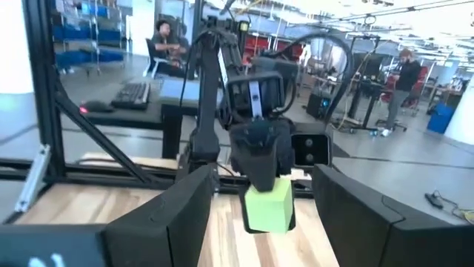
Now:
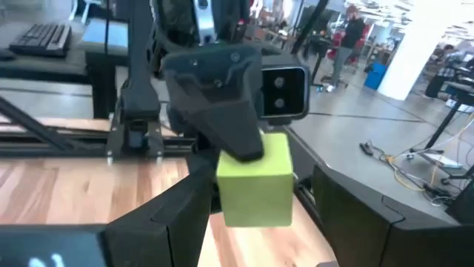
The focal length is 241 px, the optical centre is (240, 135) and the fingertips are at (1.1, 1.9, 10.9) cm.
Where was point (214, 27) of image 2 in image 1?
[261, 110]
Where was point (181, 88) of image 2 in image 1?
[237, 146]
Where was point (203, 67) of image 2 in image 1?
[251, 134]
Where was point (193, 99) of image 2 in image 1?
[242, 154]
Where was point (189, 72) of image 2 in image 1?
[243, 136]
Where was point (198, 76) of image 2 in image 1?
[248, 139]
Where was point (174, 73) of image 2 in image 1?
[234, 136]
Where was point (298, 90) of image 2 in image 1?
[323, 148]
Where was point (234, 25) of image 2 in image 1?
[274, 108]
